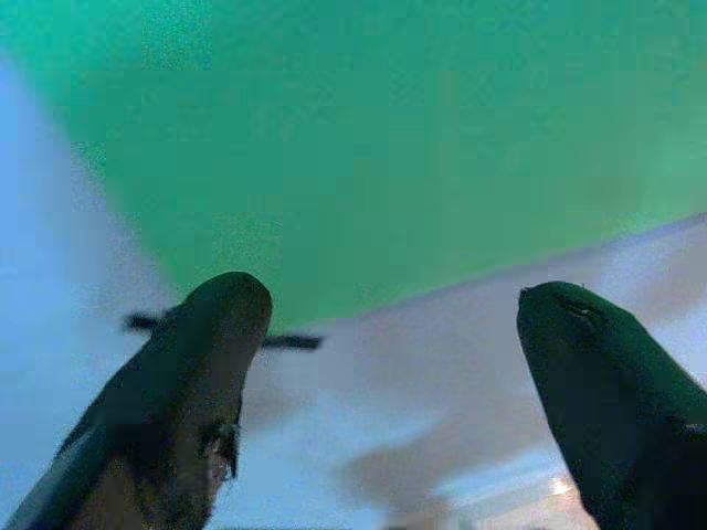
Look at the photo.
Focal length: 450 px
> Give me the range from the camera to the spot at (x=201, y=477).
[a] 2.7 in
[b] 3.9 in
[a] 2.7 in
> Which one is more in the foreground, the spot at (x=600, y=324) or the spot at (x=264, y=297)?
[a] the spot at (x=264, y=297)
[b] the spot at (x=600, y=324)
[b] the spot at (x=600, y=324)
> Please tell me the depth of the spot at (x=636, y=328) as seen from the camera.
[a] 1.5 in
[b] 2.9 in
[b] 2.9 in
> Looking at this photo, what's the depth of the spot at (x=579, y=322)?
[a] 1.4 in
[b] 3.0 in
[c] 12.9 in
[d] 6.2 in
[b] 3.0 in
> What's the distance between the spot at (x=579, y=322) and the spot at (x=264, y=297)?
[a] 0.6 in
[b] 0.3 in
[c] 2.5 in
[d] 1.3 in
[c] 2.5 in
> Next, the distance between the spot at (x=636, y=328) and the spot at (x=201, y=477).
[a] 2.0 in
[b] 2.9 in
[b] 2.9 in
